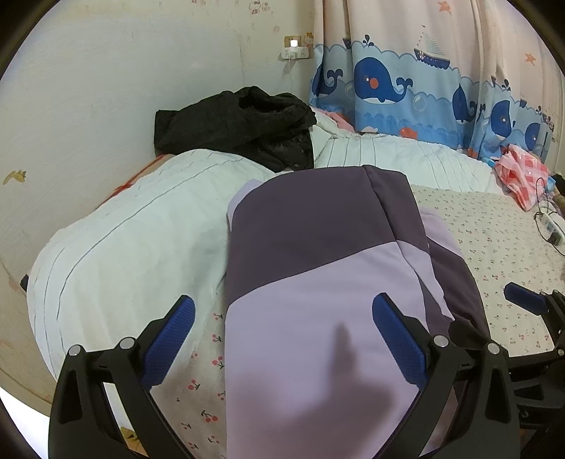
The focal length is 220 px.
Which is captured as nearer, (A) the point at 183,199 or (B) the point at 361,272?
(B) the point at 361,272

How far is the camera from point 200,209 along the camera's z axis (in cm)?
32.8

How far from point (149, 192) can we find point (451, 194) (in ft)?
2.620

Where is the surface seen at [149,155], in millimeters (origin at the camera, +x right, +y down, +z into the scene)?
(-402, -238, 525)

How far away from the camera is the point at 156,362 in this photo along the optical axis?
0.215 ft

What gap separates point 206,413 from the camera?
164 mm

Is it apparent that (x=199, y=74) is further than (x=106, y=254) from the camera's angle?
Yes

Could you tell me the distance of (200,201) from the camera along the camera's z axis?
34.0 cm

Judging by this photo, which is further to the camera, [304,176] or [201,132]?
[201,132]

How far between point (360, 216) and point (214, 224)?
0.219 metres

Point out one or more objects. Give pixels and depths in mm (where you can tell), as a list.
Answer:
- white quilt (134, 229): 253 mm
- purple jacket (317, 254): 199 mm
- black clothes (240, 123): 527 mm
- bed (494, 247)

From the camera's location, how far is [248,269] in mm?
213

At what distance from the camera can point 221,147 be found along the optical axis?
545 millimetres

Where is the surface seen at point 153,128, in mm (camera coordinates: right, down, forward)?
(-395, -323, 510)

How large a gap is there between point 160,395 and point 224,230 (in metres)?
0.255

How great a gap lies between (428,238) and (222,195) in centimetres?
35.6

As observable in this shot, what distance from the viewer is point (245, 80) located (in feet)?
3.110

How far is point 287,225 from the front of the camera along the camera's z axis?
22.8cm
